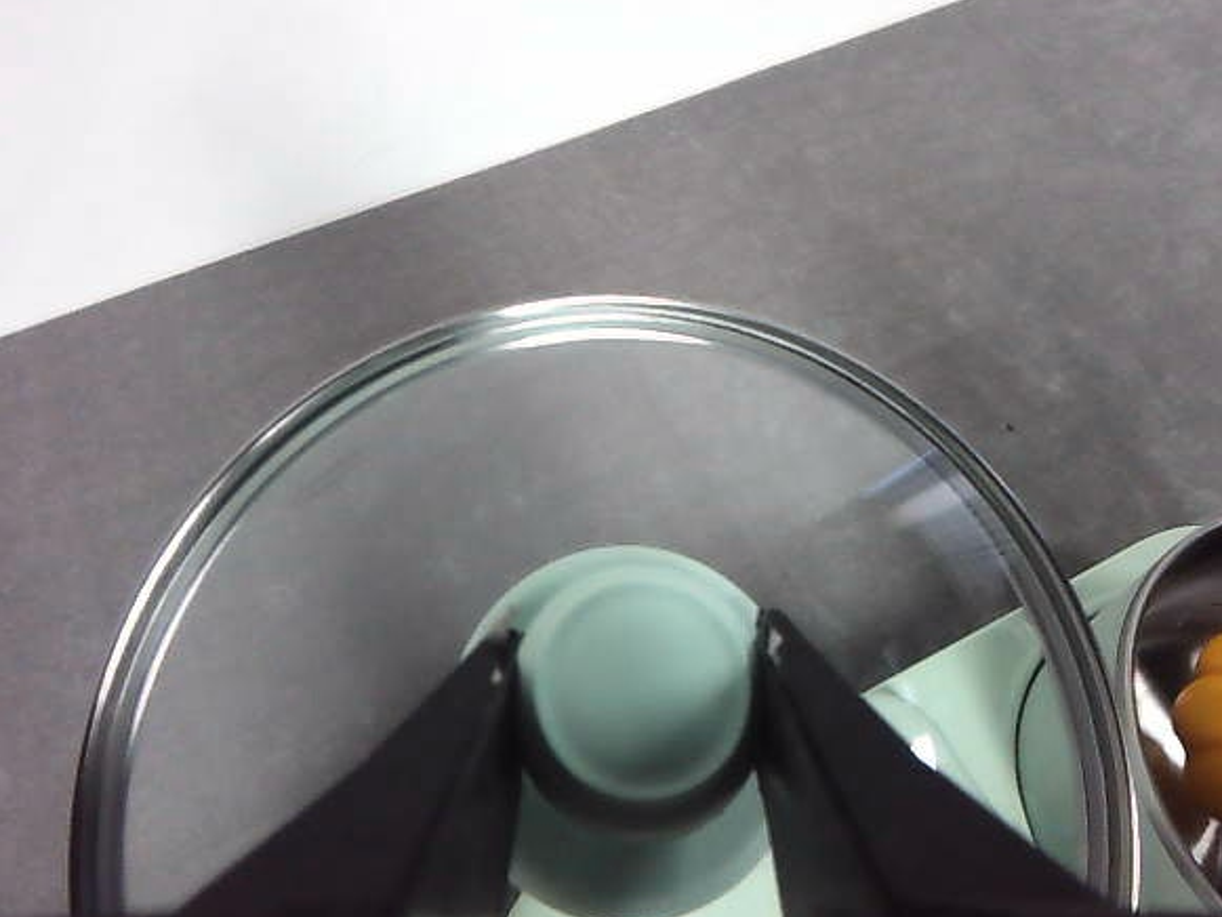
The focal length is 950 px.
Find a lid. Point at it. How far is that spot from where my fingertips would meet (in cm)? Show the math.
Where the fingertips would meet: at (646, 650), depth ≈ 12.3 cm
Lid: at (278, 695), depth ≈ 40.1 cm
Forward = object depth − fingertip depth = 40.1 − 12.3 = 27.8 cm
Right of the fingertips ≈ -15.1 cm
Down from the fingertips ≈ 8.5 cm
Total distance = √(forward² + right² + down²) = √(27.8² + (-15.1)² + 8.5²) = 32.8 cm
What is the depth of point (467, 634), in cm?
43.3
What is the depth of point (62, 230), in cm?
47.6
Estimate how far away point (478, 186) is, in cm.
57.8
